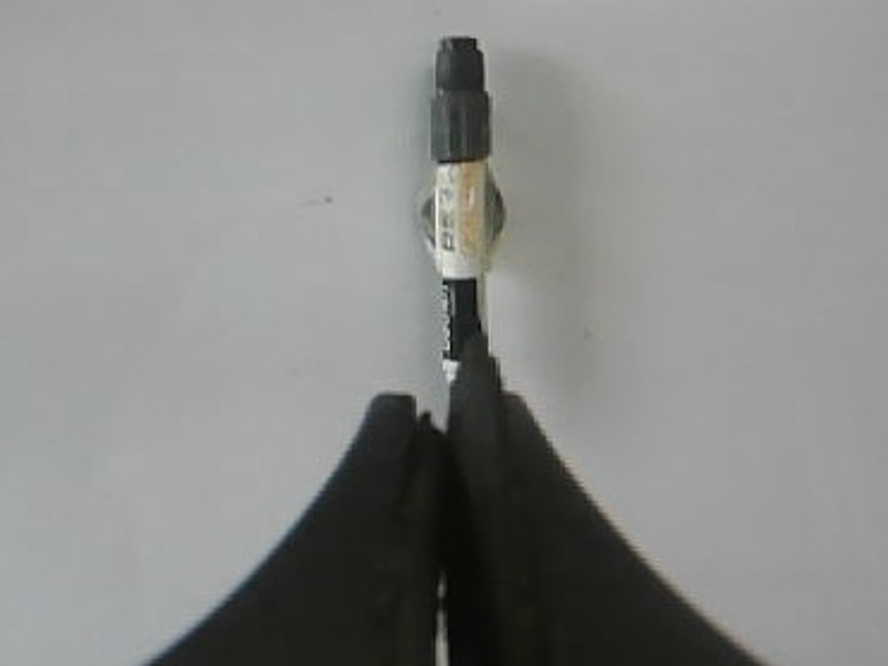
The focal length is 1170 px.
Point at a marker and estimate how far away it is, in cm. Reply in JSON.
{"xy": [463, 214], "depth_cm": 39.8}
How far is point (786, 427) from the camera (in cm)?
42.3
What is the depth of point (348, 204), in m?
0.41
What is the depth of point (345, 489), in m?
0.10
